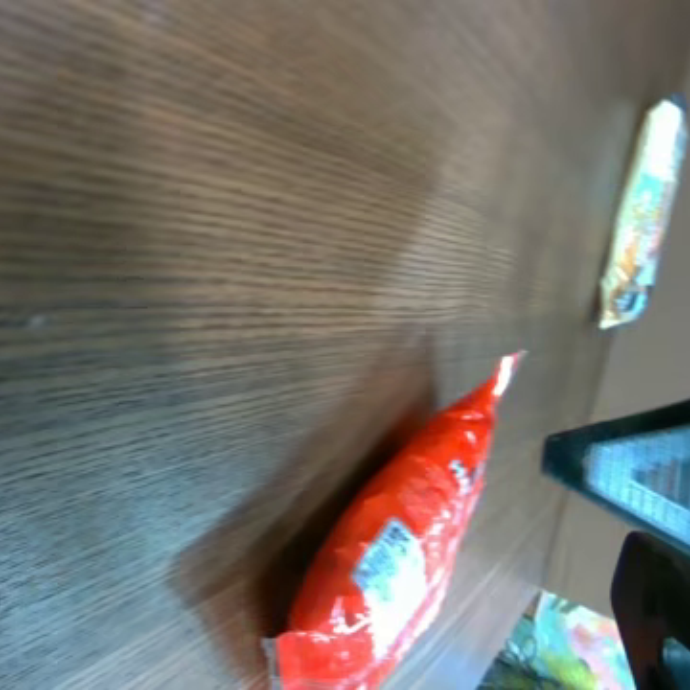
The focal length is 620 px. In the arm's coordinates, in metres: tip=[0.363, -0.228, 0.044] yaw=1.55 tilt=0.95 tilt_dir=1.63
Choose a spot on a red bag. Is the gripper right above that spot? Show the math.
Red bag: pixel (368, 600)
Going straight down, the gripper lands at: (67, 445)
Offset right in the image ≈ 0.077 m
Offset up in the image ≈ -0.084 m
Image right, in the arm's axes = (cos(yaw), sin(yaw)) = (cos(1.55), sin(1.55)) = (0.021, 1.000)
Image up, in the arm's axes = (-sin(yaw), cos(yaw)) = (-1.000, 0.021)
Move = offset right × image right + offset up × image up = 0.077 × (0.021, 1.000) + (-0.084) × (-1.000, 0.021) = (0.086, 0.075) m
Goal = tip + move = (0.363, -0.228) + (0.086, 0.075) = (0.449, -0.153) m
Length of the move = √(0.086² + 0.075²) = 0.114 m
Lined up (within 0.02 m)? 0.114 ≥ 0.02, so no
